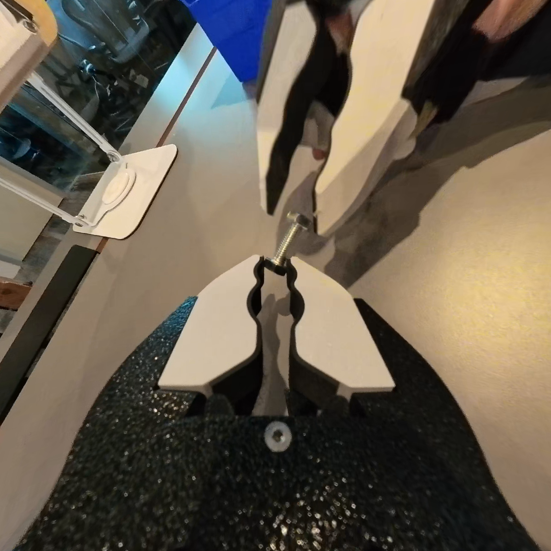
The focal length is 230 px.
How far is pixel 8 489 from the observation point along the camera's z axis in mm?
235

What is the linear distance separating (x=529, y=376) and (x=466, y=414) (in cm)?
3.2

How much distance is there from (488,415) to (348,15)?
19.3 cm

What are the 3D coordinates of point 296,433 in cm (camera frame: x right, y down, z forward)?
(0.5, 3.4, 5.0)

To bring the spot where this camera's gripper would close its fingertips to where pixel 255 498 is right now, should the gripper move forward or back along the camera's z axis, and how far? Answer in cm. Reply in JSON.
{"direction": "back", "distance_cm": 10.3}

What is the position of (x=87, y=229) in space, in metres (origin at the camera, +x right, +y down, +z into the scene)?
(-0.316, -0.077, 0.388)

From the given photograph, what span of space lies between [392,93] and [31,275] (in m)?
3.445

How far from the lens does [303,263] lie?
0.119 metres

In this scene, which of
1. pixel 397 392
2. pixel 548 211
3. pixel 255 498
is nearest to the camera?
pixel 255 498

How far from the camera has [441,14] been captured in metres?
0.069

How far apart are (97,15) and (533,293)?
393.8cm

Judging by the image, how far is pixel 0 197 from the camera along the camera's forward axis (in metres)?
2.509

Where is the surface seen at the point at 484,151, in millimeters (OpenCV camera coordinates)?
(133, -79, 147)

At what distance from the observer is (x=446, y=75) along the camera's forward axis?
8.0cm

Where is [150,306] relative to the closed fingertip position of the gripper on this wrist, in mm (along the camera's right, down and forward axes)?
(-131, 42, 98)

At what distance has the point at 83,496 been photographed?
0.044 m

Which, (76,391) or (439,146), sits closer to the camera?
(439,146)

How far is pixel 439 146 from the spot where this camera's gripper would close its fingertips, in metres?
0.143

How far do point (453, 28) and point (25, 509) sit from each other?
430mm

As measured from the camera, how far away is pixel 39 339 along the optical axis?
1.073ft

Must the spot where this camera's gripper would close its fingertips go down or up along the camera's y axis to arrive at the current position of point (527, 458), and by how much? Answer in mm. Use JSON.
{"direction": "down", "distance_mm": 84}

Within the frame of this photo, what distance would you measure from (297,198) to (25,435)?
1.280 feet

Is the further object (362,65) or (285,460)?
(362,65)

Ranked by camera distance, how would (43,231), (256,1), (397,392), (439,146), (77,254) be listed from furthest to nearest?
(43,231) → (77,254) → (256,1) → (439,146) → (397,392)

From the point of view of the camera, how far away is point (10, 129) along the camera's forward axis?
286.1 centimetres

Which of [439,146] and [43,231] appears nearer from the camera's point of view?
[439,146]

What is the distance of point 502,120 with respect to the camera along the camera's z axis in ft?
0.490
